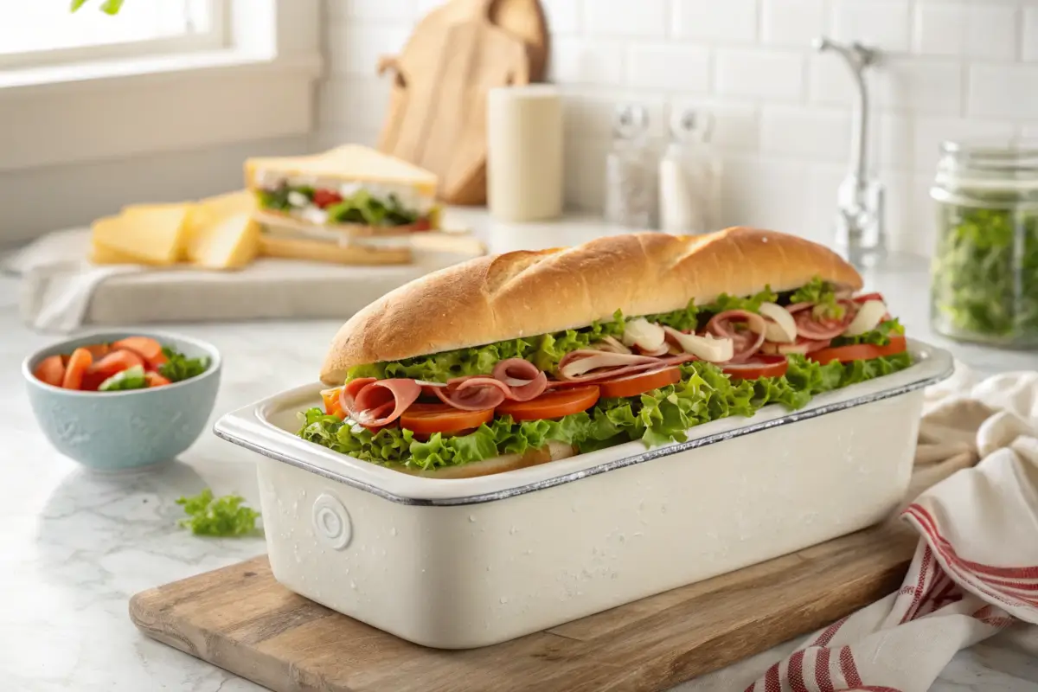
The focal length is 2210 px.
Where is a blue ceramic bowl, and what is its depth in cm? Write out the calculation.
Position in the image: (124, 412)
Opposite edges: (36, 416), (214, 400)
Span in the image = √((214 − 36)² + (416 − 400)²) = 179 px
Actual span ≈ 10.3 cm
Distance = focal length × actual span / span in the image = 2210 × 10.3 / 179 = 127.2 cm
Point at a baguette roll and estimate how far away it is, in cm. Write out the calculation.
Position in the image: (574, 290)
Opposite edges: (333, 339), (827, 248)
Span in the image = √((827 − 333)² + (339 − 248)²) = 502 px
Actual span ≈ 25.6 cm
Distance = focal length × actual span / span in the image = 2210 × 25.6 / 502 = 112.7 cm
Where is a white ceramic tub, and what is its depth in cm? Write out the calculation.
Position in the image: (574, 514)
Opposite edges: (273, 555), (912, 462)
Span in the image = √((912 − 273)² + (555 − 462)²) = 646 px
Actual span ≈ 31.2 cm
Distance = focal length × actual span / span in the image = 2210 × 31.2 / 646 = 106.7 cm
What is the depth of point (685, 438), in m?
1.072
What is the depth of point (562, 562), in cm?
105.6
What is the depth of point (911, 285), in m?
1.657
